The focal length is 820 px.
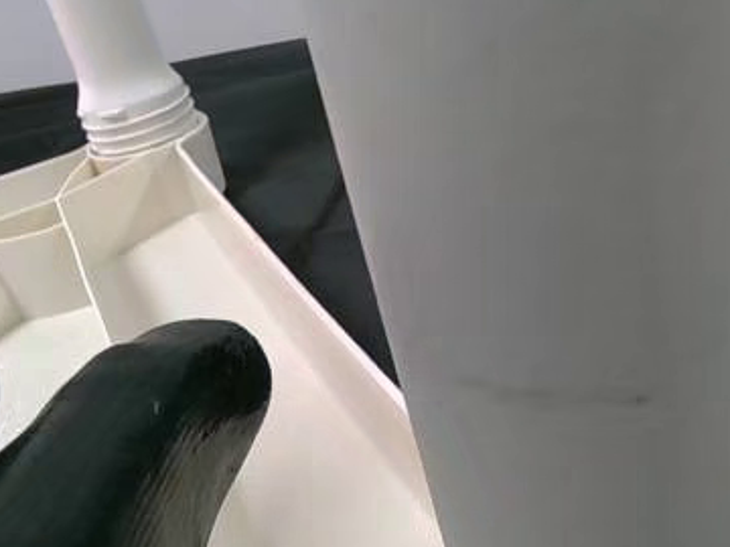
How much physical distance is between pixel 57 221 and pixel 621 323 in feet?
1.178

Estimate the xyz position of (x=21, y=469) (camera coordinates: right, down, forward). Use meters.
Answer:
(-0.027, 0.015, 0.066)

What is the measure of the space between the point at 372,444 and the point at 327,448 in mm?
14

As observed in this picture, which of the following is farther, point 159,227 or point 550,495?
point 159,227

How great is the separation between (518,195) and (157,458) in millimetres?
38

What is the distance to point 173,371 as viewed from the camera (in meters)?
0.080

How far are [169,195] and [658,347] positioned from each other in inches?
14.13

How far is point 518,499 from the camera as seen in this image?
63mm

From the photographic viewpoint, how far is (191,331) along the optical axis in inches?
3.63

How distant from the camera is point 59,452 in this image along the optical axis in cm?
6.7

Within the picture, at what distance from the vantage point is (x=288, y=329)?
28.3 cm

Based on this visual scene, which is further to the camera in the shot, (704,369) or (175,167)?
(175,167)

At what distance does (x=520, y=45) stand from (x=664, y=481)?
1.28 inches

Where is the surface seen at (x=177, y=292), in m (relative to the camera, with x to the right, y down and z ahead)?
(-0.073, 0.008, 0.333)

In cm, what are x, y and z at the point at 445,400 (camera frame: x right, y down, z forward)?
(0.6, 1.0, 6.4)

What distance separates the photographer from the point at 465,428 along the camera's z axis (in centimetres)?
6.3

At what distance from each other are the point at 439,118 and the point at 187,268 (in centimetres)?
31.2

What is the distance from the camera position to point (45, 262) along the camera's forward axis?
0.357 m

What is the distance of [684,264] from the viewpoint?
0.171 feet

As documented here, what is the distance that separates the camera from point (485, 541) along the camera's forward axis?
69mm

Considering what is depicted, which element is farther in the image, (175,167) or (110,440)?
(175,167)
